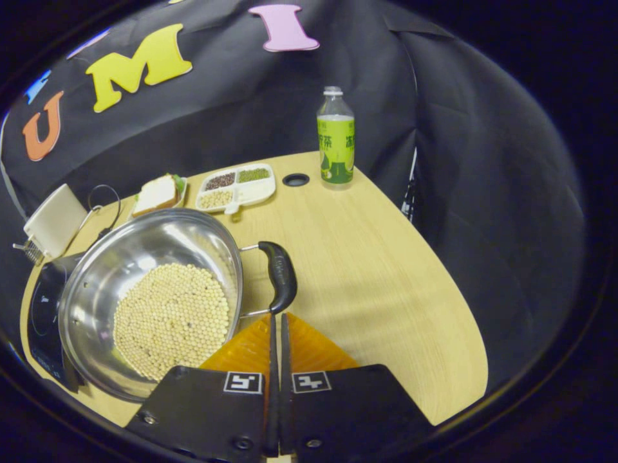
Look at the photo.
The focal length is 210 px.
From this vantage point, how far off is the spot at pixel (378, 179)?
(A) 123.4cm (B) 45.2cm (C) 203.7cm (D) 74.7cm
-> D
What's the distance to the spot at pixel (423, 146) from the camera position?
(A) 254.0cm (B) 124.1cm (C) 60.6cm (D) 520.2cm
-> C
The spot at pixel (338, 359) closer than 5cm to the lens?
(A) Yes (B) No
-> B
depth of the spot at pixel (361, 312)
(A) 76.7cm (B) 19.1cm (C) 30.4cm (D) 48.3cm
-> B
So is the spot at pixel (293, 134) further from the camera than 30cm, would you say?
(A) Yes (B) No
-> A
